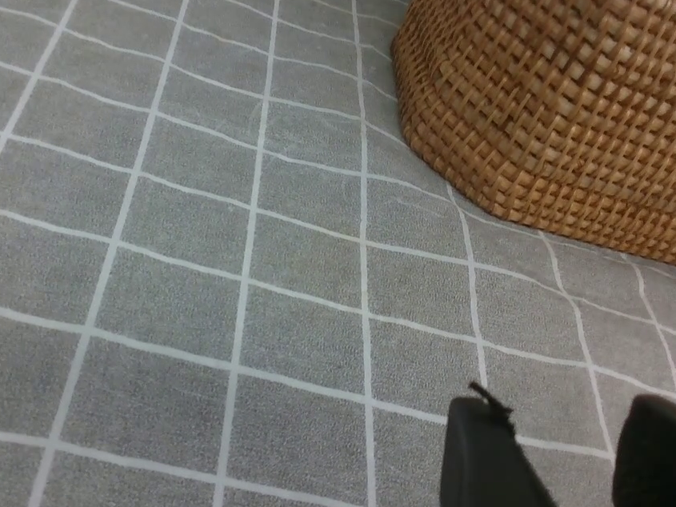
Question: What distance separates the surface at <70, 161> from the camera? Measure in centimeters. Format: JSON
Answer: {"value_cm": 27.3}

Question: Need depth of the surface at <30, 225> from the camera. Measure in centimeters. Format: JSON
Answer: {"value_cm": 24.3}

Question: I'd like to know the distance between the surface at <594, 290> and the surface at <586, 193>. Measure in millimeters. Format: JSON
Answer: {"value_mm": 48}

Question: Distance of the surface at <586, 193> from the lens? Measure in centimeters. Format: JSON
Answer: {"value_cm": 35.2}

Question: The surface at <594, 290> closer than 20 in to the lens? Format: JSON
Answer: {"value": true}

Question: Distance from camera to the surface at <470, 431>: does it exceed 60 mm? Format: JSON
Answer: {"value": true}

